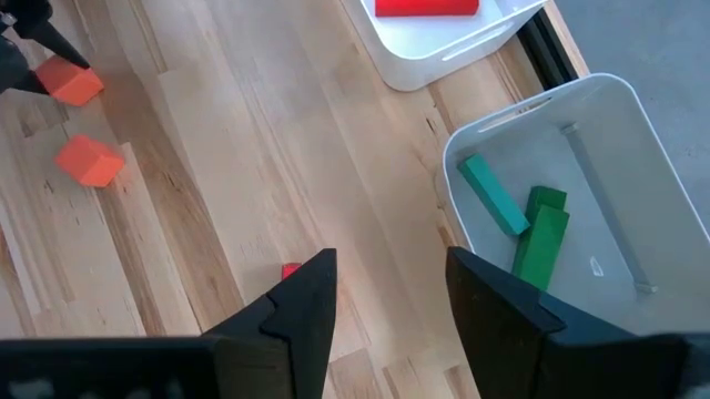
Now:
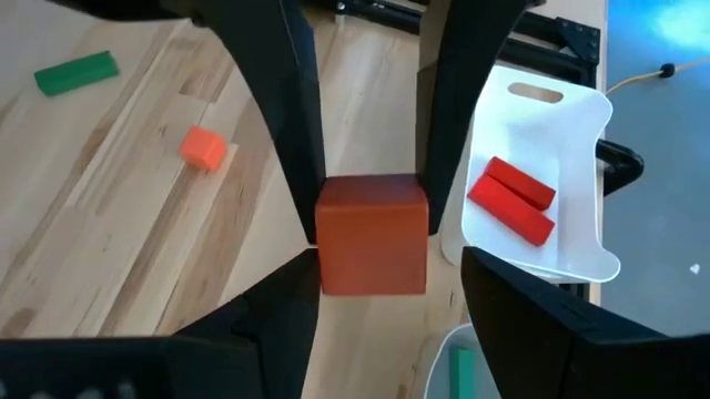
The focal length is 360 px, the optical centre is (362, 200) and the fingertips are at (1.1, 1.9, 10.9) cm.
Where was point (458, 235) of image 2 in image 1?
[390, 57]
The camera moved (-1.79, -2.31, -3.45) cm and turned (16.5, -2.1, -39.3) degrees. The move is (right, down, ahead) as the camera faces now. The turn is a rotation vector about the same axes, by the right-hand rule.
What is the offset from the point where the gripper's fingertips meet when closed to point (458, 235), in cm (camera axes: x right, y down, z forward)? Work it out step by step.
In image 1: (390, 57)
Lens distortion: small
Without the rotation = (390, 57) rotated by (-16.5, 2.1, 39.3) degrees = (448, 210)
Disparity in y = 210 - 235 = -25 px
Pixels from centre = 210 - 200 = 10 px
Depth = (focal length · move down - pixels from centre · move ahead) / disparity = (360 · (-2.31) - 10 · (-3.45)) / (-25) = (-831.6 - (-34.5)) / (-25) = -797.1 / (-25) = 31.9 cm
Right of the camera = (x - centre x) · depth / focal length = (458 - 362) · 31.9 / 360 = 8.5 cm
Down from the camera = (y - centre y) · depth / focal length = (235 - 200) · 31.9 / 360 = 3.1 cm
Offset = (right, down, depth) - fingertips = (8.5, 3.1, 31.9) - (1.1, 1.9, 10.9) = (7.4, 1.2, 21.0) cm
Between the fingers? no
